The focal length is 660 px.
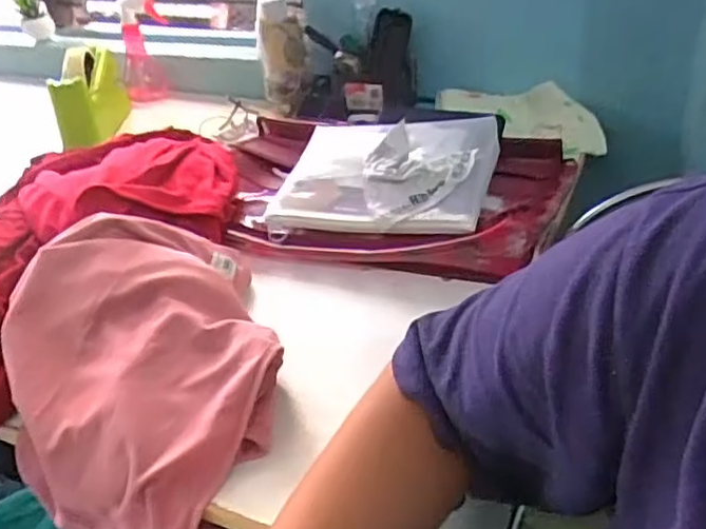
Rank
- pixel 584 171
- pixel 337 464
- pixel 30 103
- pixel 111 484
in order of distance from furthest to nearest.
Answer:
pixel 30 103, pixel 584 171, pixel 111 484, pixel 337 464

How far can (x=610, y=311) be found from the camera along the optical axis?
259 mm

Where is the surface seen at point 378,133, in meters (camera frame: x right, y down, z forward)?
(0.029, -0.147, 0.733)

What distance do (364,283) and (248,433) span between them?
207 mm

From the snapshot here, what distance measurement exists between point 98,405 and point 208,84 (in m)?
0.724

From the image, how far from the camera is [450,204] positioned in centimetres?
62.2

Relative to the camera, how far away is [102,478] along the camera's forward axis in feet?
1.500

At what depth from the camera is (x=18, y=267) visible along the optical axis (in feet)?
1.902

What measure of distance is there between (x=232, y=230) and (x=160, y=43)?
1.978 feet

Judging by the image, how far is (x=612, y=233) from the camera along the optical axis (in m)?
0.269

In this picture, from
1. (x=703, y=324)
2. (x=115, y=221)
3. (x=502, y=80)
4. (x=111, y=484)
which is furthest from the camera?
(x=502, y=80)

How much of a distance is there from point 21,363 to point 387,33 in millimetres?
689

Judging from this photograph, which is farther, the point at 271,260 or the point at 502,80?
the point at 502,80

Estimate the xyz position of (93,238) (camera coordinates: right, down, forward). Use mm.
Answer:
(-222, -22, 568)

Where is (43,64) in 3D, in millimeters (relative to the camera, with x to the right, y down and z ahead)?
(-581, -376, 1253)

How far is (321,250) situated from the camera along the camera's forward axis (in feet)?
2.140

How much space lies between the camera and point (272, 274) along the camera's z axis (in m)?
0.659

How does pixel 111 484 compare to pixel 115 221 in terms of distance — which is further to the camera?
pixel 115 221

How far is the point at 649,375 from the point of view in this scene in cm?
24.6

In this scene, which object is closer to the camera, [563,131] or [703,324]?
[703,324]

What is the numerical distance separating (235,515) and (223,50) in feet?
2.741

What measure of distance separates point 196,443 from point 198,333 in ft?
0.303

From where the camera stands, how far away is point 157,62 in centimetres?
110.3
